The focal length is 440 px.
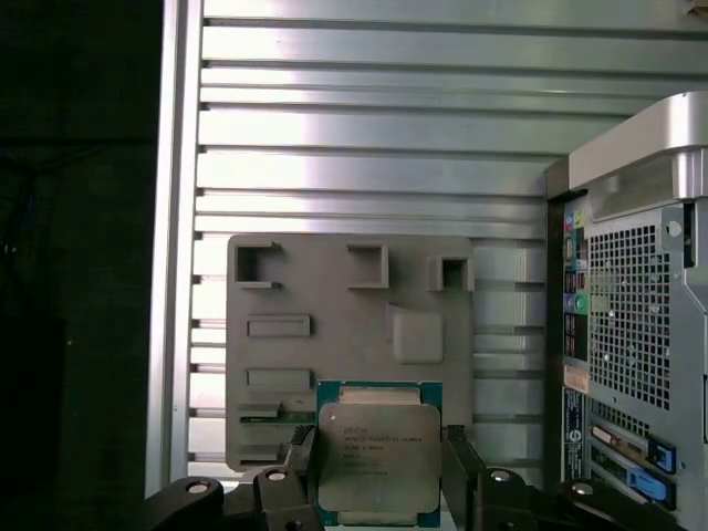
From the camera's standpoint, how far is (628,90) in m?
0.40

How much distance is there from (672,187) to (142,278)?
124.0 centimetres

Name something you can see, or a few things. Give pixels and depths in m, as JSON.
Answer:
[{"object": "chip", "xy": [376, 441], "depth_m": 0.152}, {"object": "slatted table", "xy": [387, 166], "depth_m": 0.399}, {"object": "grey holder", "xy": [331, 289], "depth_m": 0.388}]

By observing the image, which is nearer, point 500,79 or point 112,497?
point 500,79

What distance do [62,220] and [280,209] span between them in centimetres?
112.4

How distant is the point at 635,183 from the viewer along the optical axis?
283 millimetres

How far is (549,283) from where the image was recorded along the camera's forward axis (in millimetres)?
378

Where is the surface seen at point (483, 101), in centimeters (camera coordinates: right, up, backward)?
(12.0, 15.6, -40.0)

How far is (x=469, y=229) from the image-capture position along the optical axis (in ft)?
1.30

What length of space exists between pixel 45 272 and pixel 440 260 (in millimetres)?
1281

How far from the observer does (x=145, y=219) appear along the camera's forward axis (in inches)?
48.08

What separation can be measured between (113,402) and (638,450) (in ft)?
4.20

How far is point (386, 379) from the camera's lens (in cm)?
38.5

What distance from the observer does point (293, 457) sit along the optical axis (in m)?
0.13

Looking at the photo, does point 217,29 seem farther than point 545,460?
Yes

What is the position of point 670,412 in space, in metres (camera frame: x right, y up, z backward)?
(0.183, -0.081, -0.249)

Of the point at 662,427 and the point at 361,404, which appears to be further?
the point at 662,427

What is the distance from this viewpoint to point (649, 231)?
0.27m
